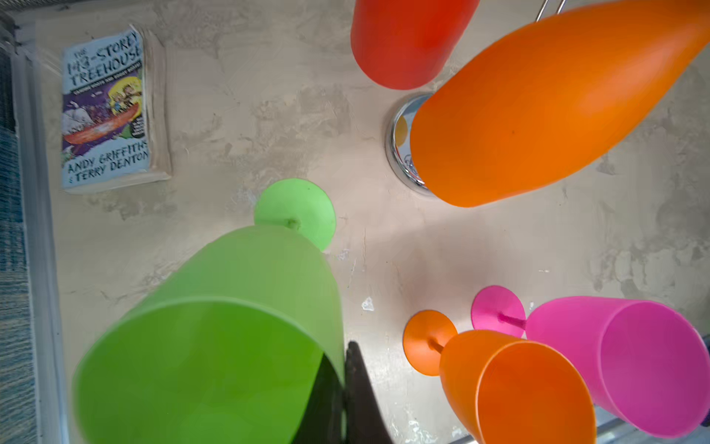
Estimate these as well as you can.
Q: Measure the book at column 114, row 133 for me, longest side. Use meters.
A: 0.201 m.
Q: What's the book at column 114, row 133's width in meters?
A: 0.130 m.
